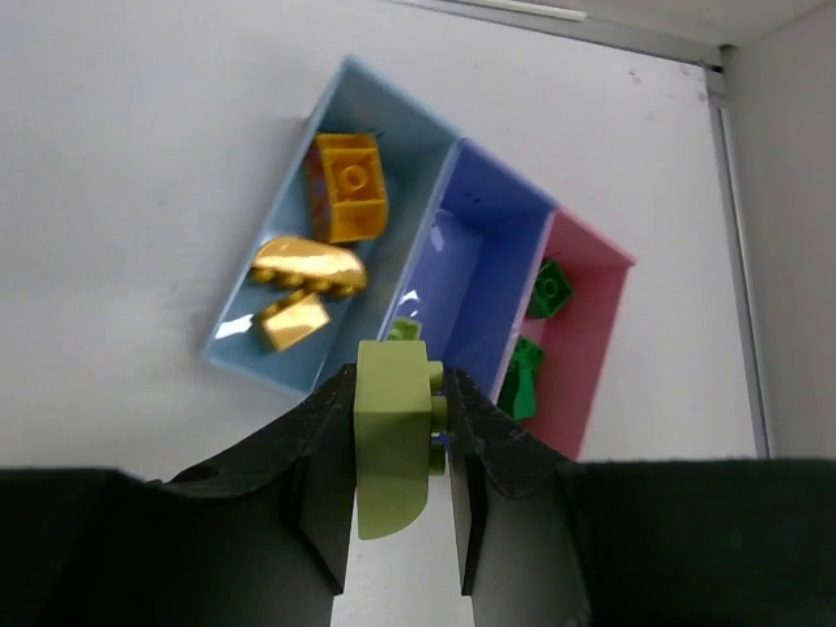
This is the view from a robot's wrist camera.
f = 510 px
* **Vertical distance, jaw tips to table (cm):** 17.2
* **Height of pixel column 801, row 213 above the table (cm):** 3.1
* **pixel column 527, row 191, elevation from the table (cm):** 7.3
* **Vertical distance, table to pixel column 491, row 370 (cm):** 6.5
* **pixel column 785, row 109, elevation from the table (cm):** 2.8
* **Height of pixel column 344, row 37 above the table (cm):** 0.0
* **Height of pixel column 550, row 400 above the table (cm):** 3.3
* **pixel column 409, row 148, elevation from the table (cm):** 4.2
